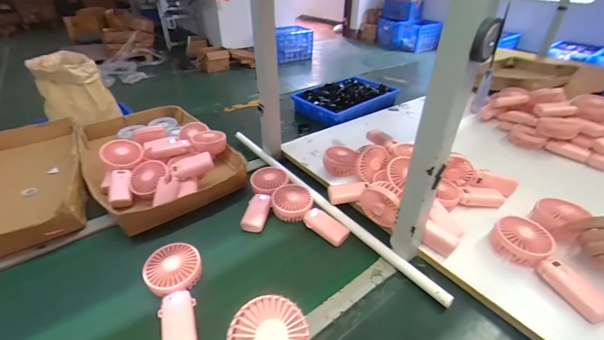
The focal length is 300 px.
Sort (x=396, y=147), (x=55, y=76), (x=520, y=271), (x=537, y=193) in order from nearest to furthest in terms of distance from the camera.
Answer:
(x=520, y=271)
(x=396, y=147)
(x=537, y=193)
(x=55, y=76)

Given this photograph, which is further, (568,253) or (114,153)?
(114,153)

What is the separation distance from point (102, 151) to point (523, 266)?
2.903 feet

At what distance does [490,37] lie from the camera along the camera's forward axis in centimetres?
30.0

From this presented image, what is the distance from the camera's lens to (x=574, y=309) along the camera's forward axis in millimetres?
440

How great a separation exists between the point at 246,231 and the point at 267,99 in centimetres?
32.0

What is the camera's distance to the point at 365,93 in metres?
1.038

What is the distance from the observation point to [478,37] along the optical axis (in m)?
0.303

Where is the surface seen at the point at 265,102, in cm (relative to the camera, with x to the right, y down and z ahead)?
(-8.9, -16.5, 72.4)

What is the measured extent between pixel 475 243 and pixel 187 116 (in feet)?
2.826

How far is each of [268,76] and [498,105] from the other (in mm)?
766

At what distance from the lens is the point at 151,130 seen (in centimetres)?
84.8

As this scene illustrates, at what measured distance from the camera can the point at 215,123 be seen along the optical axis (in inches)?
43.87

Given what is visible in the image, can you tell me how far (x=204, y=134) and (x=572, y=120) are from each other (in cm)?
97.3

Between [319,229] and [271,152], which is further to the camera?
[271,152]

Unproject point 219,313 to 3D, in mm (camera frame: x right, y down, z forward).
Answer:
(-160, 278, 573)

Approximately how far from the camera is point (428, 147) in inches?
15.59

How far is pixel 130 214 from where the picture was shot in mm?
568

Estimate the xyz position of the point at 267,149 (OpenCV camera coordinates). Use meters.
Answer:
(-0.095, -0.056, 0.802)

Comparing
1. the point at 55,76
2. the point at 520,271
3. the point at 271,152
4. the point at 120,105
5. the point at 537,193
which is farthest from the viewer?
the point at 120,105

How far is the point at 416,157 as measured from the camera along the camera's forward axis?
418 millimetres

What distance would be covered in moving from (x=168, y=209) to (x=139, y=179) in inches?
4.83

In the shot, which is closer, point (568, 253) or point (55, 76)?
point (568, 253)
